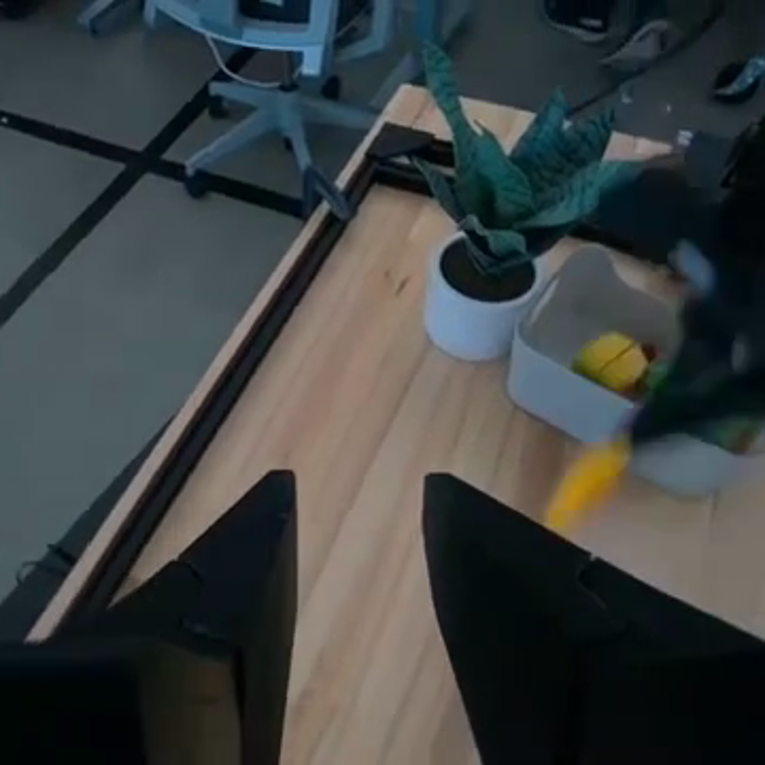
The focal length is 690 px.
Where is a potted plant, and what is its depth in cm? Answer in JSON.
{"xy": [521, 192], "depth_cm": 49.4}
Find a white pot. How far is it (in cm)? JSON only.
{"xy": [470, 326], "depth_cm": 59.8}
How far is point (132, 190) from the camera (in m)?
2.17
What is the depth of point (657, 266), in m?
0.68
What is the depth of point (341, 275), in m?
0.70
